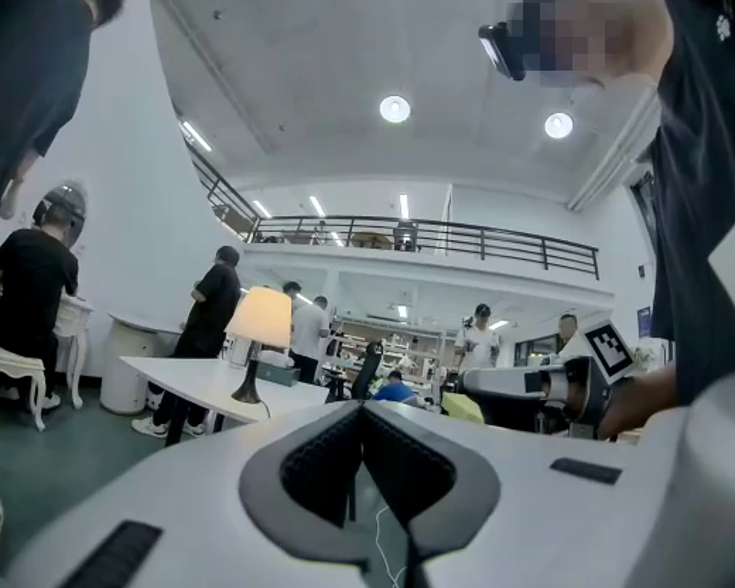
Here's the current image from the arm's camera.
what is distance of the lamp at 262,320 to the camera
A rough figure will do.
about 0.6 meters
Need depth of the white table at 191,379 from the camera. A rough figure will do.
about 0.6 meters
distance from camera to point 503,197? A rough figure will do.
about 4.1 meters
Compute the depth of point 361,232 in camera coordinates. A rough figure will do.
about 4.4 meters
Please tell me the depth of point 239,150 as seen from the camera. A rough figure will do.
about 4.5 meters
Point 503,197 and the lamp at 262,320: distance? A rough figure will do.
about 5.3 meters
Depth of point 330,142 from the viewer? A rough figure will do.
about 4.4 meters
camera to point 496,161 distance pls
A rough figure will do.
about 3.9 meters
